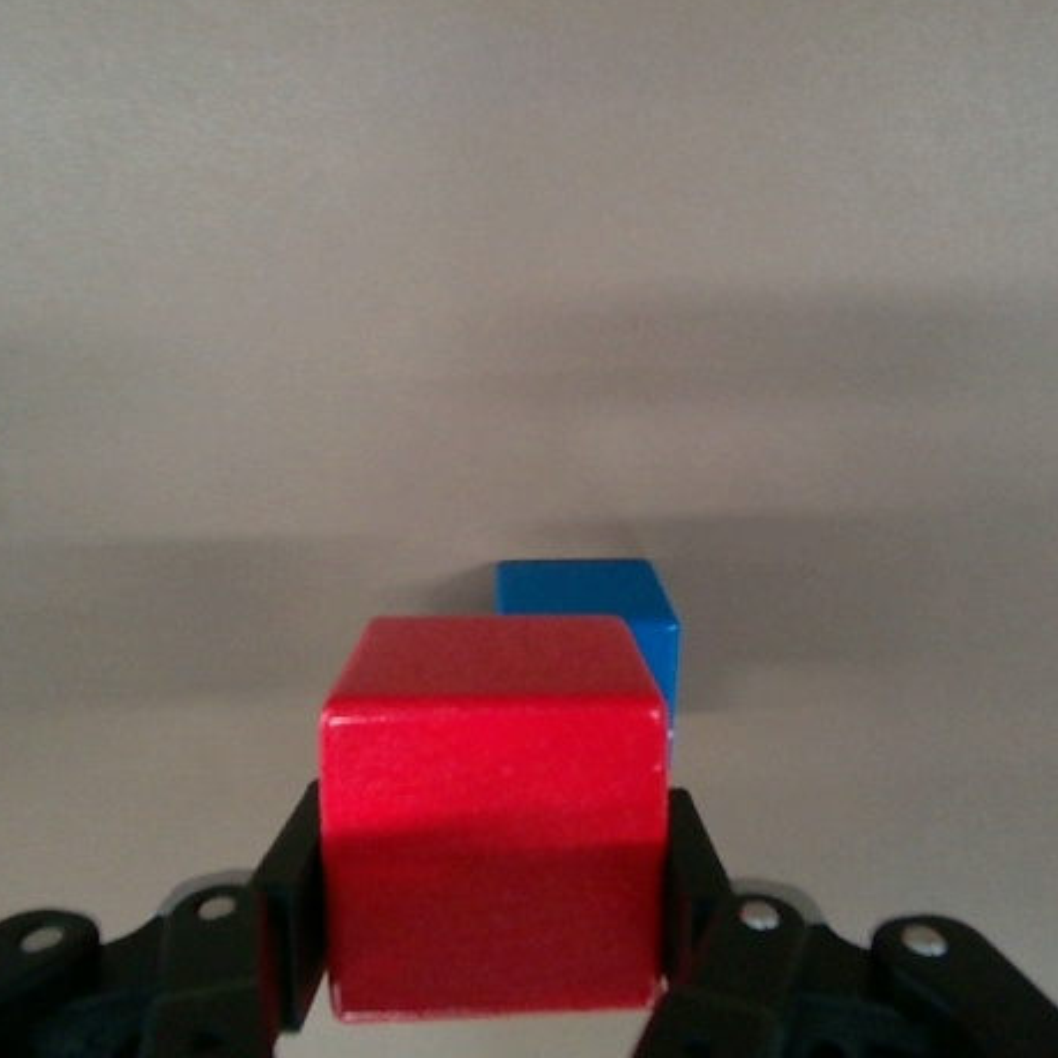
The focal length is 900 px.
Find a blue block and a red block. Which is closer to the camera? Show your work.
Blue block: pixel (533, 586), depth ≈ 26.4 cm
Red block: pixel (494, 745), depth ≈ 13.2 cm
Compare the depths: 13.2 < 26.4
Answer: red block
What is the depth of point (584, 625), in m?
0.174
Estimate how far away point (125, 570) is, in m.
0.271
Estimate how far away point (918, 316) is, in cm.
26.6
